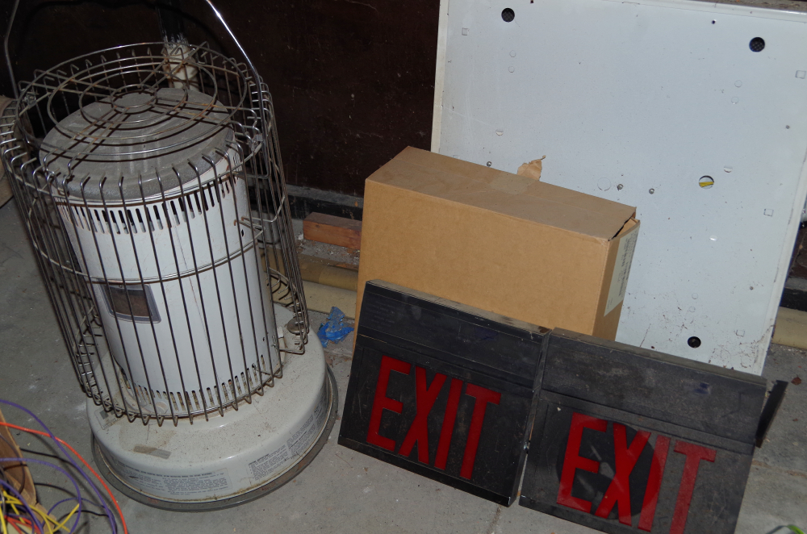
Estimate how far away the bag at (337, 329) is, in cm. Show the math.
Edges: (318, 337), (344, 314)
True span ≈ 6.6 cm
Apparent span = √((344 − 318)² + (337 − 314)²) = 35 px
Focal length ≈ 940 px
Depth = focal length × true span / apparent span = 940 × 6.6 / 35 = 177.3 cm
